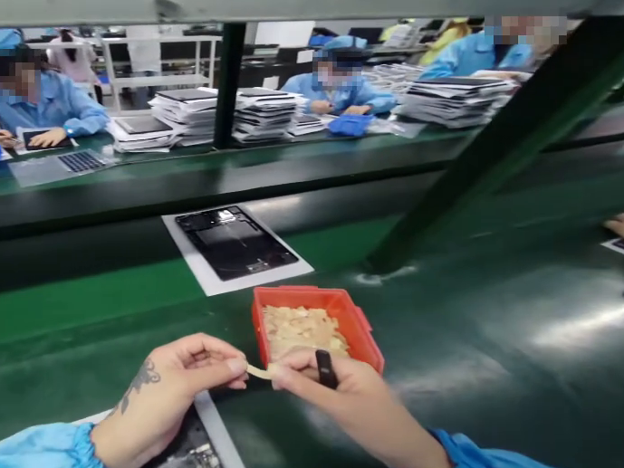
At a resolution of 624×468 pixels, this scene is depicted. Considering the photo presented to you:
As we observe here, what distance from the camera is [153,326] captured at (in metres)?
0.357

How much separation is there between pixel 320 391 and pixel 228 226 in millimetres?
446

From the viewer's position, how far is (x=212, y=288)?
1.492ft

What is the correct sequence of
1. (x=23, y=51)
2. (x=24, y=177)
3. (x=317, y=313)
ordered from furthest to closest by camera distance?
(x=23, y=51), (x=24, y=177), (x=317, y=313)

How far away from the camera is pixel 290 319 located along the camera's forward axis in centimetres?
42.6

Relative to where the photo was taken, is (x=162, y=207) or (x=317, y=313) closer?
(x=317, y=313)

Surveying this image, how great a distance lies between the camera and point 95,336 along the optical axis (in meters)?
0.315

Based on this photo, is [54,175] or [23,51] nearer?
[54,175]

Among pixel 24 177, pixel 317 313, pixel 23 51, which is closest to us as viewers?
pixel 317 313

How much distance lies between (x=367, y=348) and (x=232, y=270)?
0.775 feet

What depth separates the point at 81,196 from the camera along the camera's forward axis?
32.79 inches

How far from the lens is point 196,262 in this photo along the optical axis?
1.605ft

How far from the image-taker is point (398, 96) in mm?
1679

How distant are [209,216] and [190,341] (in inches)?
17.39

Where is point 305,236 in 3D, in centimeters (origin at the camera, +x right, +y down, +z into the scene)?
(-1.4, 0.8, 64.3)

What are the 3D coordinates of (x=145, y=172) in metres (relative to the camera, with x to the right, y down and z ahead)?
(-0.563, -0.302, 0.913)

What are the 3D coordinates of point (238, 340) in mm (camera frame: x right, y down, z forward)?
(-91, 190, 383)

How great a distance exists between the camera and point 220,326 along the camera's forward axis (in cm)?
39.4

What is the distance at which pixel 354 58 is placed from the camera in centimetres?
151.5

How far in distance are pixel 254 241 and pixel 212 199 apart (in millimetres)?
188

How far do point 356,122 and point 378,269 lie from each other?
0.862 meters

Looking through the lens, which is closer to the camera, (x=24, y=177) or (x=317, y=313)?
(x=317, y=313)

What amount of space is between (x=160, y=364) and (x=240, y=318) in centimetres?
21.4
